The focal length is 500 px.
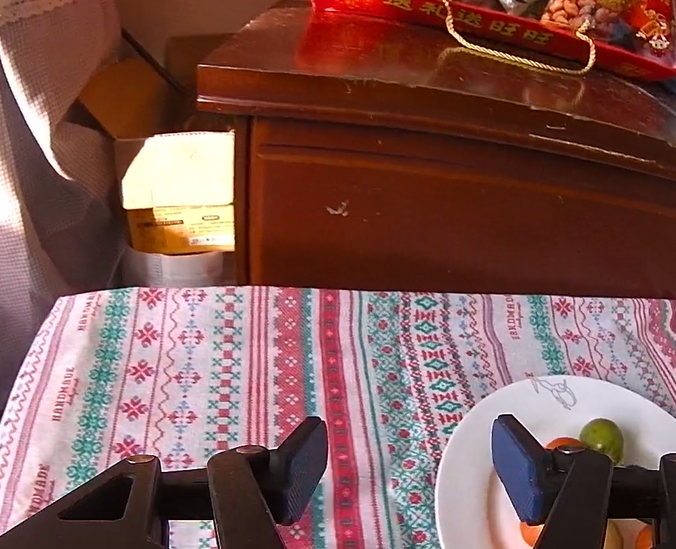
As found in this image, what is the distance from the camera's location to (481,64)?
1.192 feet

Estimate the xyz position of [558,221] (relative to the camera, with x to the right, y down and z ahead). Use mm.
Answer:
(162, -41, 344)

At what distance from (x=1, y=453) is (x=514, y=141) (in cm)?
37.2

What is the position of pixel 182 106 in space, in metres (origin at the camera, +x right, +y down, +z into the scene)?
(-0.225, -0.236, 0.659)

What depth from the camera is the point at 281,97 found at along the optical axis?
280 mm

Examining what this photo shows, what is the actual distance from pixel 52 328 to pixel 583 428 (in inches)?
14.20

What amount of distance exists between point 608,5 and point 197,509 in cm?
53.7

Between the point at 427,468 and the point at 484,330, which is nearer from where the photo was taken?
the point at 427,468

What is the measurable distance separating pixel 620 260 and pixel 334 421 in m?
0.27

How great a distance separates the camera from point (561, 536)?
0.204ft

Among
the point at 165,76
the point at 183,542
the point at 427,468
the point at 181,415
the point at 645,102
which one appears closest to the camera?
the point at 183,542

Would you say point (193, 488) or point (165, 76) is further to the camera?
point (165, 76)

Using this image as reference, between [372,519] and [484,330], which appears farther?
[484,330]

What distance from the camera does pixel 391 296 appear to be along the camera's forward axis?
1.155 ft

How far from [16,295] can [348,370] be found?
0.35 meters

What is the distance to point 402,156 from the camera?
31.8 centimetres

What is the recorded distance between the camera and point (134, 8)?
1.995ft

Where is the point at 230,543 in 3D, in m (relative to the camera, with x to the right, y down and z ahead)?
(-0.018, 0.040, 0.067)

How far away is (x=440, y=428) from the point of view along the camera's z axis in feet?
0.93

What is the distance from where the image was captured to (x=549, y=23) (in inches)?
16.66

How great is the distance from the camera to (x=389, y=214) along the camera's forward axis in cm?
34.5

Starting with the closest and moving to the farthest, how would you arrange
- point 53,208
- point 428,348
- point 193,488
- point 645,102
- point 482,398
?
point 193,488, point 482,398, point 428,348, point 645,102, point 53,208

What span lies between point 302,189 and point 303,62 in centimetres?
8.5
